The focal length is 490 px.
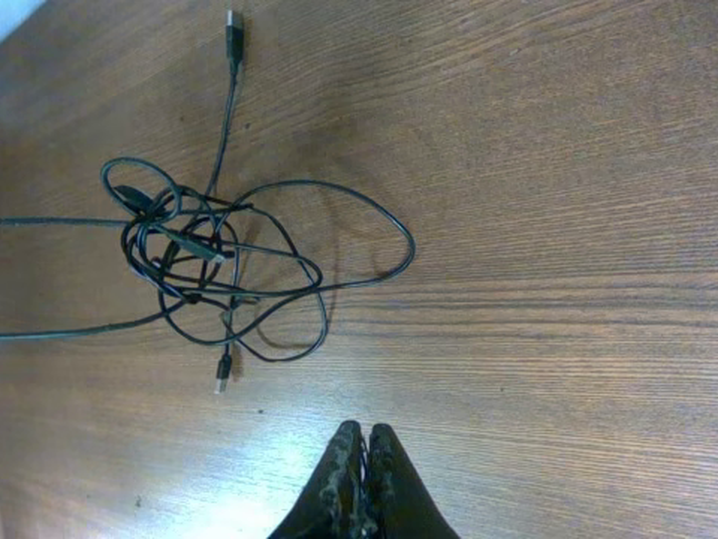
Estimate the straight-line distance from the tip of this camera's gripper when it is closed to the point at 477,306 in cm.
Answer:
23.4

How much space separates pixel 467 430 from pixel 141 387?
0.39m

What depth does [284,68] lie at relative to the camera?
1.271 feet

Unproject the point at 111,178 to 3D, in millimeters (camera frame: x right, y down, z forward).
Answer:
(-275, -101, 544)

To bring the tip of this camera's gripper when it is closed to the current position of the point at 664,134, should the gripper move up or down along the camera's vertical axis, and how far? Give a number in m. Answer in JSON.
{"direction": "up", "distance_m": 0.105}

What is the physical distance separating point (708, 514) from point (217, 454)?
40.4 cm

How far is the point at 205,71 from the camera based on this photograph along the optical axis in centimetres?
44.0

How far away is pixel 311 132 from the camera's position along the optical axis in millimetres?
379

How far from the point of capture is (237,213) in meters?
0.43

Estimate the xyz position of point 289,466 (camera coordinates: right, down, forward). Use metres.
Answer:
(-0.061, 0.174, 0.430)

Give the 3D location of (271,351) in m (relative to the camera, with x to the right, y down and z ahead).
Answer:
(-0.076, 0.071, 0.427)

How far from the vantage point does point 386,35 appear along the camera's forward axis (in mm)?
334

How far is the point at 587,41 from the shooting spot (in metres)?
0.26

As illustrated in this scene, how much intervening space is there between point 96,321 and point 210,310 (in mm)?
215

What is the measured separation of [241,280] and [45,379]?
44.0cm

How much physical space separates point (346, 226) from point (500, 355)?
146 millimetres

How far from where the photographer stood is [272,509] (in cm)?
44.7

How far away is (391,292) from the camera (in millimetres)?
352

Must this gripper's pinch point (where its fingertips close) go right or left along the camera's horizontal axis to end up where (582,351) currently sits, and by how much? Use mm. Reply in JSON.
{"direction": "right", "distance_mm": 130}

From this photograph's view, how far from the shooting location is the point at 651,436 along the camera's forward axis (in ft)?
0.87

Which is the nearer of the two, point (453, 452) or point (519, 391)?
point (519, 391)

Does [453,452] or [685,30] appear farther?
[453,452]

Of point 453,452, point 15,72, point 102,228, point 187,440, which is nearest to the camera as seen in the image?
point 453,452

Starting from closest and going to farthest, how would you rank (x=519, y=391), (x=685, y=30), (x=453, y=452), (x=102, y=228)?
(x=685, y=30) < (x=519, y=391) < (x=453, y=452) < (x=102, y=228)

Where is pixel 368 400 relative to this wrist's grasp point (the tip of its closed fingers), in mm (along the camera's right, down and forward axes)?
(6, 66, 279)

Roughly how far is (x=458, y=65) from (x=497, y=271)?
134mm

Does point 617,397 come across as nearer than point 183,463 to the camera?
Yes
